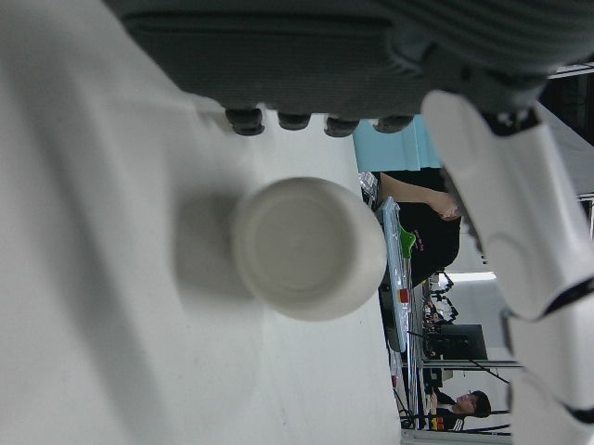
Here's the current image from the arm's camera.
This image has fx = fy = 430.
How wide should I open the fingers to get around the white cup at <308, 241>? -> 75 millimeters
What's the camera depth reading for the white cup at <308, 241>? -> 201 millimeters
